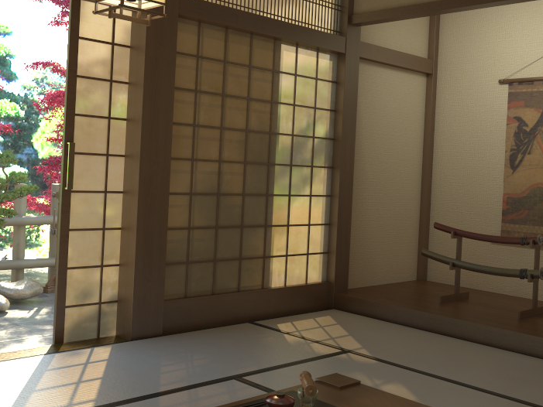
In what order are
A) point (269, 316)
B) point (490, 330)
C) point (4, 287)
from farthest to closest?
point (4, 287)
point (269, 316)
point (490, 330)

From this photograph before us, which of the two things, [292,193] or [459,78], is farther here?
[459,78]

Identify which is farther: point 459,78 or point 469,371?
point 459,78

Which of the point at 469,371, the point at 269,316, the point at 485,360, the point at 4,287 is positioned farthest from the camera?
the point at 4,287

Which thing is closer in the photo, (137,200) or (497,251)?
(137,200)

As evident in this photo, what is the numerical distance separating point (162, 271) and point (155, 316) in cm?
31

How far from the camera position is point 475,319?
5.19m

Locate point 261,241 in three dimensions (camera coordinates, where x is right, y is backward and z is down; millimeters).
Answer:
(-80, -5511, 304)

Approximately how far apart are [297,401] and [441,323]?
9.91 feet

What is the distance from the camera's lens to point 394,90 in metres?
6.56

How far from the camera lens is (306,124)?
18.9 feet

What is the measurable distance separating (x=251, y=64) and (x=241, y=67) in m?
0.11

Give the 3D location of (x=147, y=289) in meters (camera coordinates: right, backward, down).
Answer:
(-0.84, -4.68, 0.58)

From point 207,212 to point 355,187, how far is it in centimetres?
170

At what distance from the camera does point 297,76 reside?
18.6 ft

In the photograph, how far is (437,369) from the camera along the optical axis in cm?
428

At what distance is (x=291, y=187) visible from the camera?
18.7ft

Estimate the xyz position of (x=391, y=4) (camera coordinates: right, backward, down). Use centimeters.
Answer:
(100, -566, -166)

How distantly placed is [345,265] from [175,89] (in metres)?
2.29

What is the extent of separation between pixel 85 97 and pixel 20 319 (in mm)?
2050

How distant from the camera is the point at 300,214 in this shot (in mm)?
5799

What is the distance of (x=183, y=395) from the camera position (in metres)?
3.57

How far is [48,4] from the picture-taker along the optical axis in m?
10.4
